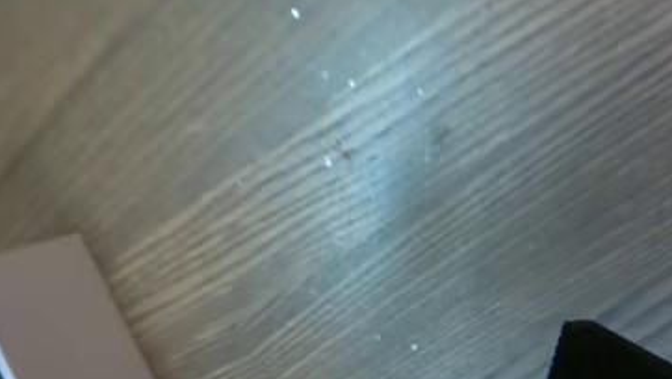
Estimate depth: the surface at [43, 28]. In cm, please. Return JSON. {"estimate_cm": 37.4}
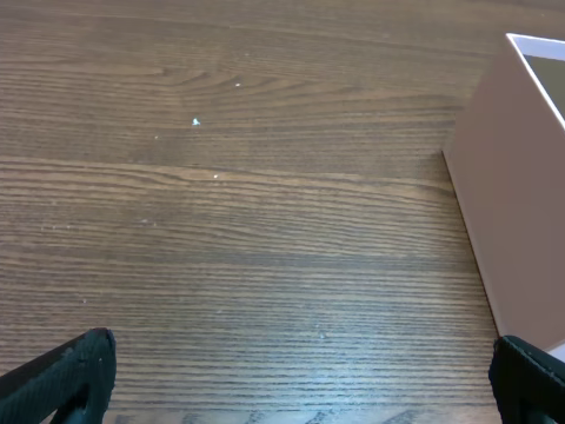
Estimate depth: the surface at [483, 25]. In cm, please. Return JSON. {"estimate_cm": 48.5}
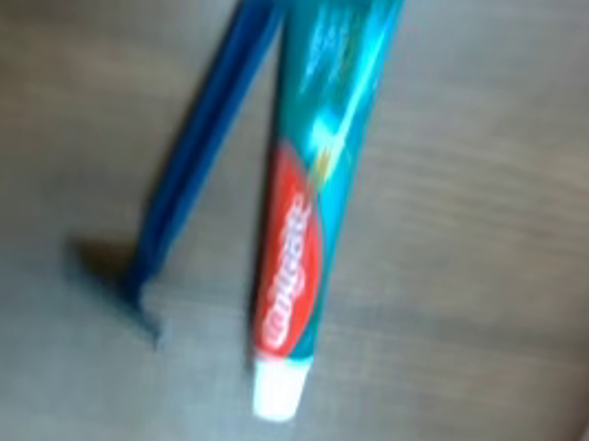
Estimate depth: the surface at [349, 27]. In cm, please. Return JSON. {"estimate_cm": 20.5}
